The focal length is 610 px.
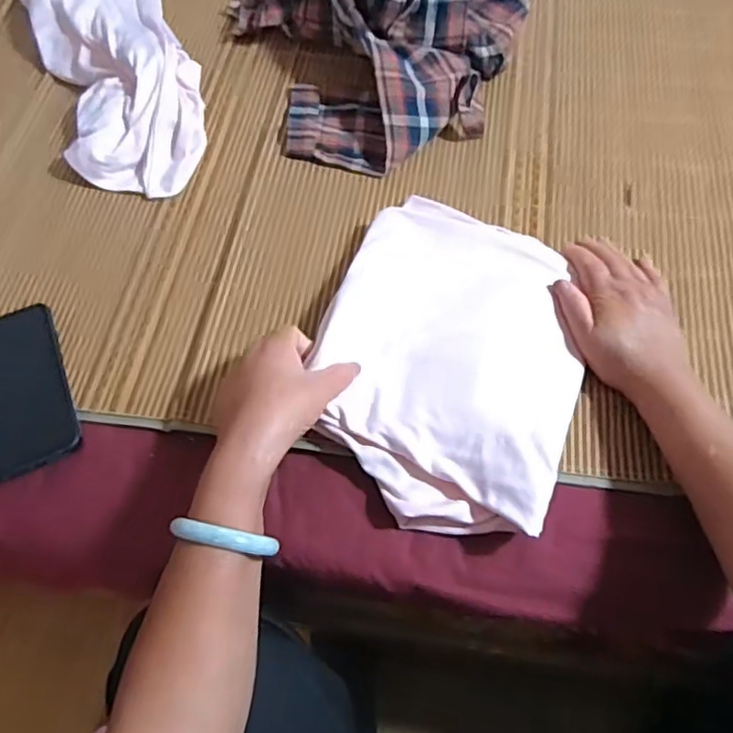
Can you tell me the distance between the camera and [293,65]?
739 mm

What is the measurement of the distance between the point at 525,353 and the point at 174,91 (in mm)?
452

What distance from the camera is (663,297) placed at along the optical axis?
53.9 cm

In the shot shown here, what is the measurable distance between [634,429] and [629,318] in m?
0.094

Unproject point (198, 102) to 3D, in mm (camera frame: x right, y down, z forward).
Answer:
(-177, -277, 669)

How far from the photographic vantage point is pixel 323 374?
1.525ft

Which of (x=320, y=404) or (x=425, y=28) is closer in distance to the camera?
(x=320, y=404)

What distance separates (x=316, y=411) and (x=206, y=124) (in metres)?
0.411

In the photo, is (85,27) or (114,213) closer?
(114,213)

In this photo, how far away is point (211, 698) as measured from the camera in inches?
14.63

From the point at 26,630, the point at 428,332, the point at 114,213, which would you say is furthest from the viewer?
the point at 26,630

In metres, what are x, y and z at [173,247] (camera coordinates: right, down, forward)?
(-0.192, -0.116, 0.616)

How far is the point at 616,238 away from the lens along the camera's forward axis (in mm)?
611

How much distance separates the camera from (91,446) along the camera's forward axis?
50.8 centimetres

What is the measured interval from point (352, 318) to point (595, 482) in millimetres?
241

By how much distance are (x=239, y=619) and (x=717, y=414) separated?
370mm

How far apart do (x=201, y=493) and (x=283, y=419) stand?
0.248 feet

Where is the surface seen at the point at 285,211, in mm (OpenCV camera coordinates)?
(-82, -156, 636)

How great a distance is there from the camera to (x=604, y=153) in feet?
2.183

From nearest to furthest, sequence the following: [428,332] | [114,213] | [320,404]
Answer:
[320,404] → [428,332] → [114,213]

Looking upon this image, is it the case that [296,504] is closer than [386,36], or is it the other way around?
[296,504]

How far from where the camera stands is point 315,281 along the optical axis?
0.593 m

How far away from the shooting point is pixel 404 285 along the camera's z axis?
0.555m
